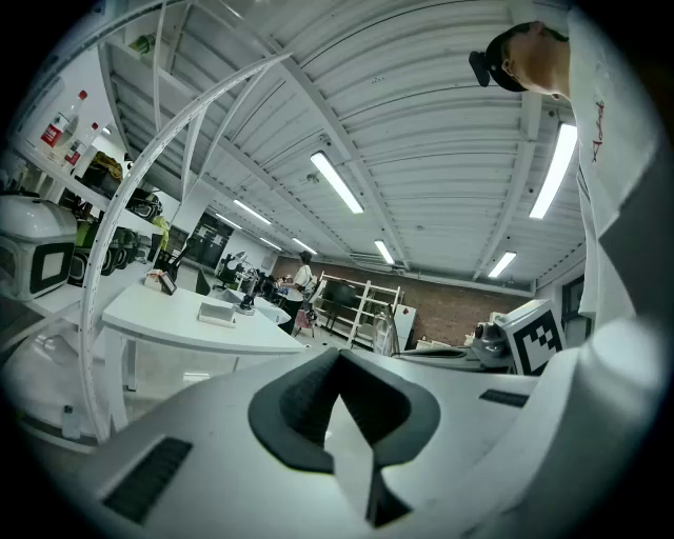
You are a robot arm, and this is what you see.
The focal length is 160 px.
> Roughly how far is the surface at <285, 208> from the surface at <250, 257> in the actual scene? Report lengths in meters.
About 2.1 meters
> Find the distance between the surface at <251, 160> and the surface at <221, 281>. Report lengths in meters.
About 3.7 meters
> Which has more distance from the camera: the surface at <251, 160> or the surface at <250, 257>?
The surface at <250, 257>
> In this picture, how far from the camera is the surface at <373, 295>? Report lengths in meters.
About 4.7 meters
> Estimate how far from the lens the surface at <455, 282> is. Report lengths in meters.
About 3.9 meters
